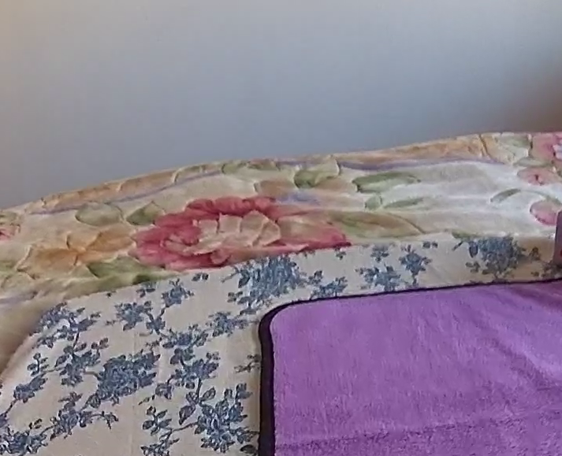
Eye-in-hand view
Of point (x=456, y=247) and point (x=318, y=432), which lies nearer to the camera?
Going with point (x=318, y=432).
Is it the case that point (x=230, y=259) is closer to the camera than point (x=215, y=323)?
Nope
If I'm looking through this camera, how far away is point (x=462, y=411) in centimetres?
About 32.1cm.
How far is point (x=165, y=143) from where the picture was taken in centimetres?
Close to 172.3cm.
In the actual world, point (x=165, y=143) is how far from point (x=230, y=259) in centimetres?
Roughly 113.8cm in a straight line.
